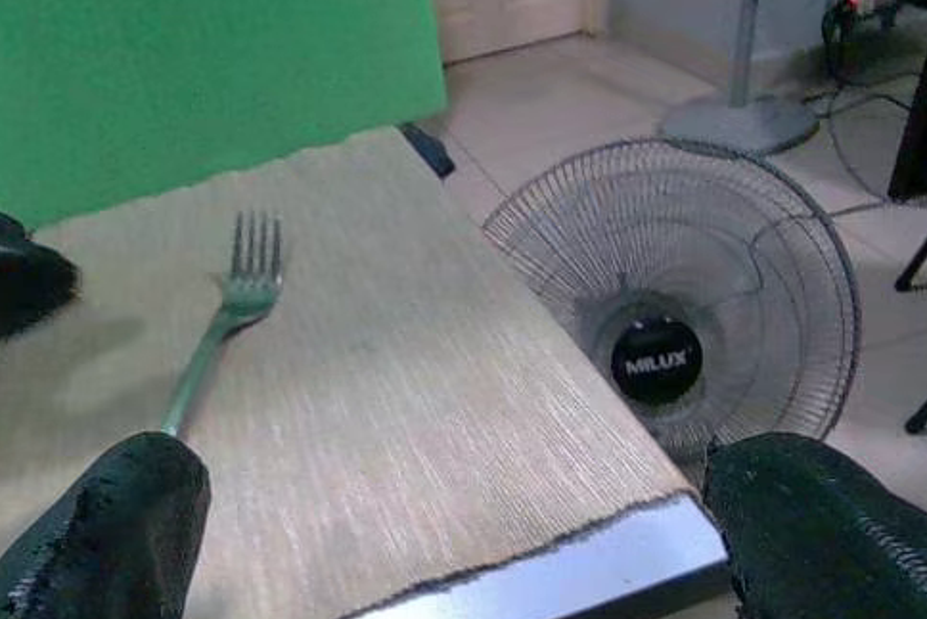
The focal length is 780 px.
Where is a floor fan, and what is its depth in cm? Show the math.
Location: (665, 301)
Endpoints: (594, 148), (827, 433)
Apparent size = √((827 - 594)² + (433 - 148)²) = 368 px
True size ≈ 37.1 cm
Distance = focal length × true size / apparent size = 780 × 37.1 / 368 = 78.6 cm
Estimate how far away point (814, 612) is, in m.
0.075
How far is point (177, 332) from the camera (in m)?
0.320
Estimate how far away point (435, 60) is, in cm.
43.0
